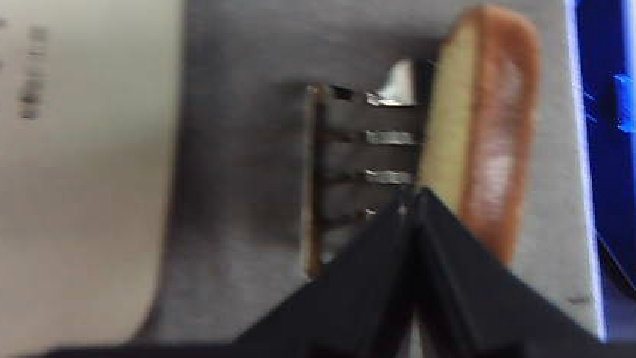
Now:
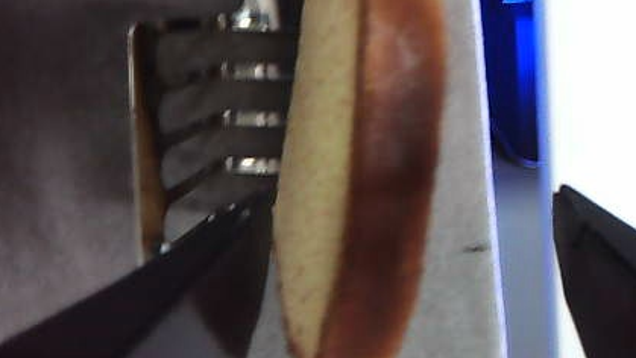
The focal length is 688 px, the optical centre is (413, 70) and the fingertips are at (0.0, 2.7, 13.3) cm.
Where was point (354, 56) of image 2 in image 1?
[475, 75]
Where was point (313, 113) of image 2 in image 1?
[443, 120]
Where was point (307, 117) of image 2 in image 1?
[439, 124]
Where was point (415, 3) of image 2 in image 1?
[518, 36]
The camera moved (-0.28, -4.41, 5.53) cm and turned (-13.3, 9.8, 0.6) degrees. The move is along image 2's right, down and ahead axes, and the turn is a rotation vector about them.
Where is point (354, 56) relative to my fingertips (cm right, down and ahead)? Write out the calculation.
Same point in image 1: (475, 75)
Lens distortion: small
Corrected for the turn = (475, 75) rotated by (13.3, -9.8, -0.6) degrees = (356, -88)
Disparity in y = -88 - 56 = -144 px
Pixels from centre = -88 - 70 = -158 px
Depth = (focal length * move down - pixels from centre * move ahead) / disparity = (688 * (-4.41) - (-158) * 5.53) / (-144) = (-3034.08 - (-873.74)) / (-144) = -2160.34 / (-144) = 15.0 cm
Right of the camera = (x - centre x) * depth / focal length = (354 - 413) * 15.0 / 688 = -1.3 cm
Down from the camera = (y - centre y) * depth / focal length = (56 - 70) * 15.0 / 688 = -0.3 cm
From the fingertips = (right, down, depth) - fingertips = (-1.3, -0.3, 15.0) - (0.0, 2.7, 13.3) = (-1.3, -3.0, 1.7) cm
Would the fingertips close on that exact spot? no
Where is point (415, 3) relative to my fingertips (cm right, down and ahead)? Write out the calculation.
Same point in image 1: (518, 36)
Lens distortion: small
Corrected for the turn = (518, 36) rotated by (13.3, -9.8, -0.6) degrees = (400, -129)
Disparity in y = -129 - 3 = -132 px
Pixels from centre = -129 - 70 = -199 px
Depth = (focal length * move down - pixels from centre * move ahead) / disparity = (688 * (-4.41) - (-199) * 5.53) / (-132) = (-3034.08 - (-1100.47)) / (-132) = -1933.61 / (-132) = 14.6 cm
Right of the camera = (x - centre x) * depth / focal length = (415 - 413) * 14.6 / 688 = 0.0 cm
Down from the camera = (y - centre y) * depth / focal length = (3 - 70) * 14.6 / 688 = -1.4 cm
From the fingertips = (right, down, depth) - fingertips = (0.0, -1.4, 14.6) - (0.0, 2.7, 13.3) = (0.0, -4.1, 1.3) cm
Would the fingertips close on that exact spot? no
